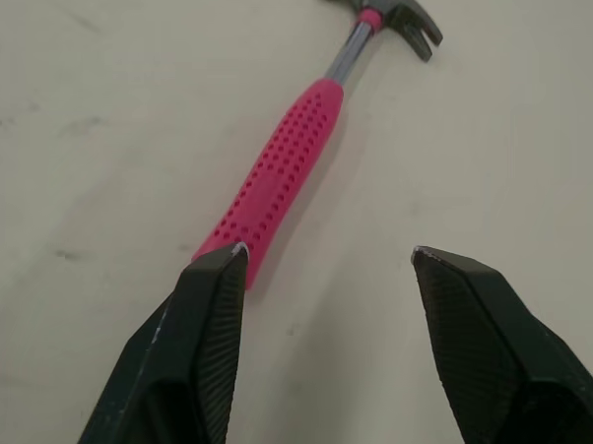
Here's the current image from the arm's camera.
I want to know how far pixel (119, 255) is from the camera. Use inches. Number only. 5.1
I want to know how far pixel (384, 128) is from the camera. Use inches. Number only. 6.5
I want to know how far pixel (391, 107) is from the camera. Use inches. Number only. 6.8
